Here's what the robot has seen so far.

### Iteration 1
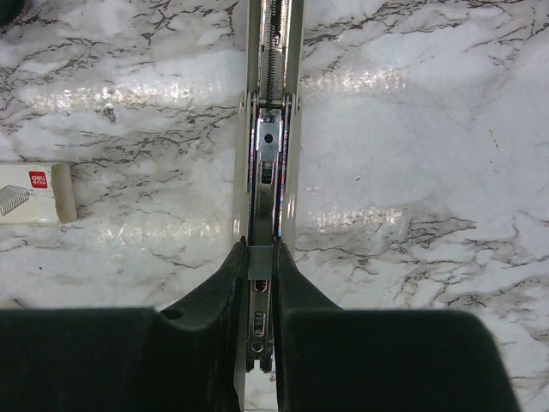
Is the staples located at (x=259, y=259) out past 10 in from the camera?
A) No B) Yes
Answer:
A)
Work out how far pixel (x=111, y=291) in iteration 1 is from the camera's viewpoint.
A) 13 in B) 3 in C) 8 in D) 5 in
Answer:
C)
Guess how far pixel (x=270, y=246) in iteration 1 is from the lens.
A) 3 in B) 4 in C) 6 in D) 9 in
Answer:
C)

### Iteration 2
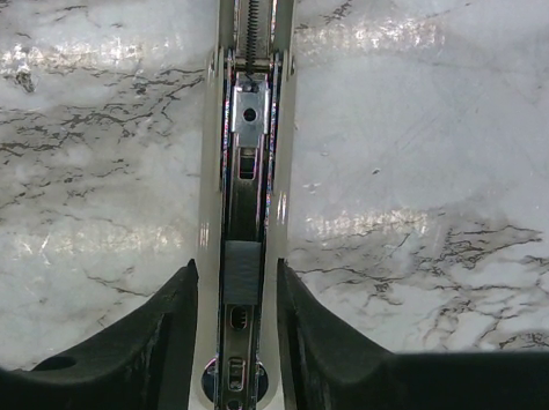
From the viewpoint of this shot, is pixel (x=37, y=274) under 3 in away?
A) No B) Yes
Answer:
A)
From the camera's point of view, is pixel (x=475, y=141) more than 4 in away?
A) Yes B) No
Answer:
A)
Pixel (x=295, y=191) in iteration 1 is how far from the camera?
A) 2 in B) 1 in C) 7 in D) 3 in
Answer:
C)
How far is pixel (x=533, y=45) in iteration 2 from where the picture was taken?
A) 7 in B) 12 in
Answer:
A)
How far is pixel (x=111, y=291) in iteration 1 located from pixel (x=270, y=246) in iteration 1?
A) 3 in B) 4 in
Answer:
B)
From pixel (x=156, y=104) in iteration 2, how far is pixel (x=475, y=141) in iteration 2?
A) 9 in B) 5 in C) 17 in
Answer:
B)
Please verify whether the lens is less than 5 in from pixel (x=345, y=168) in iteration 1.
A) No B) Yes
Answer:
A)
